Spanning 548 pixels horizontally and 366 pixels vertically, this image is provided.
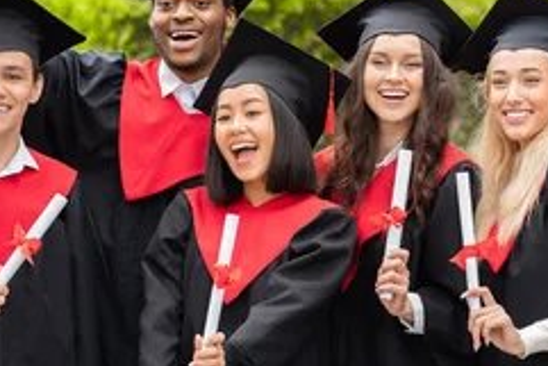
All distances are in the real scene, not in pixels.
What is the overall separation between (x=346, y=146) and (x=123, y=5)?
648 inches

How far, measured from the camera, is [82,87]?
244 inches

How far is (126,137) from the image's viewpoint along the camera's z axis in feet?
19.6

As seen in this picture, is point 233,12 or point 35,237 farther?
point 233,12

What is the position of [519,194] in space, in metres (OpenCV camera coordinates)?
(0.63, 0.03, 5.28)

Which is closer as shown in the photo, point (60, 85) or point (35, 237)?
point (35, 237)

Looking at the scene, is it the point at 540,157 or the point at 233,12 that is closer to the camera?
the point at 540,157

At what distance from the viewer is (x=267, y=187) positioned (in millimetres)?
5436

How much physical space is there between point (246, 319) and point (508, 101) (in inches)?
35.0

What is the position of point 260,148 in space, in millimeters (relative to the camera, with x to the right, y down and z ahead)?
(-36, -90, 5402)

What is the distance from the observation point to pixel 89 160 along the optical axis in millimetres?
6134

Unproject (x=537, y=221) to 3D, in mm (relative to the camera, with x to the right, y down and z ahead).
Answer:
(665, 98, 5205)

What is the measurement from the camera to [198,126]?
593 centimetres

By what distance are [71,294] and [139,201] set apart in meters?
0.51

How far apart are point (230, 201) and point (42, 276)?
0.55 metres

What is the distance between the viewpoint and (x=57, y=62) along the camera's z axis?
6.19m

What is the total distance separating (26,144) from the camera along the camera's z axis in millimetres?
6105

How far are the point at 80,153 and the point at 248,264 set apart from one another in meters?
1.00

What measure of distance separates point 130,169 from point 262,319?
0.97 metres

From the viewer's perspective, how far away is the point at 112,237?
6.02m

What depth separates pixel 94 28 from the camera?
22.2 meters
